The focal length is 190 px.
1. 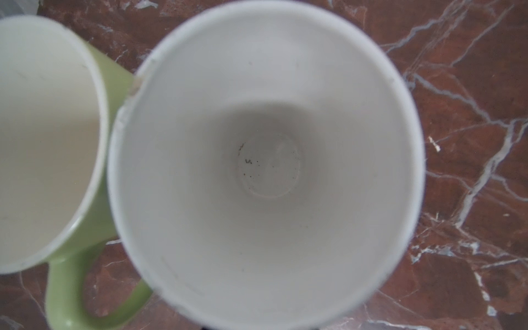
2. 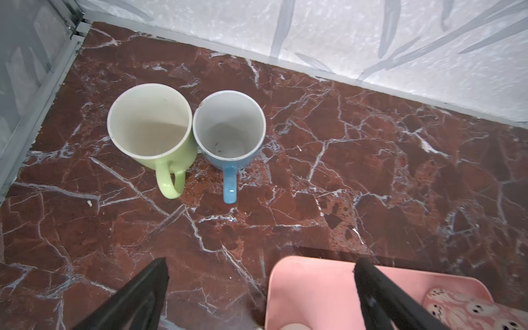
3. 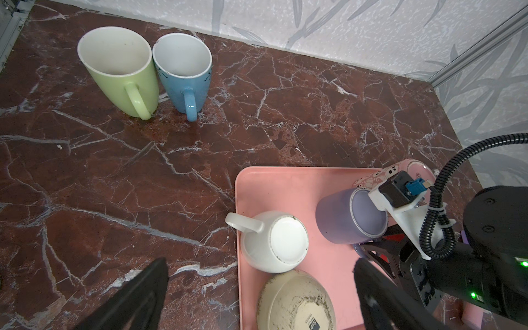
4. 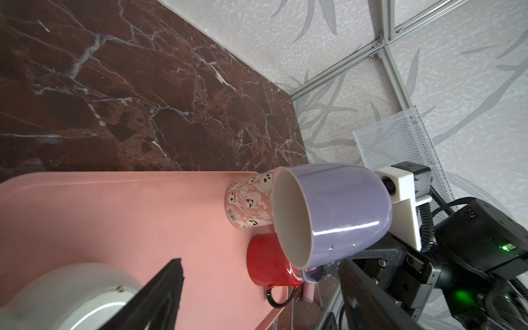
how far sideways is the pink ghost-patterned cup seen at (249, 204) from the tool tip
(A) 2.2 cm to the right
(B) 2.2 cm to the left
B
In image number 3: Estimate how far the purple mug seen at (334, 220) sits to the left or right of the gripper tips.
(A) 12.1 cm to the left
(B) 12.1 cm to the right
B
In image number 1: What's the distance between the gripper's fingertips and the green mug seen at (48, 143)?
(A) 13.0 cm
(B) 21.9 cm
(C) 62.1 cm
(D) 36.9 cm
A
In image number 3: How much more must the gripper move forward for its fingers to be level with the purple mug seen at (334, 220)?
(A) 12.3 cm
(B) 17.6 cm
B
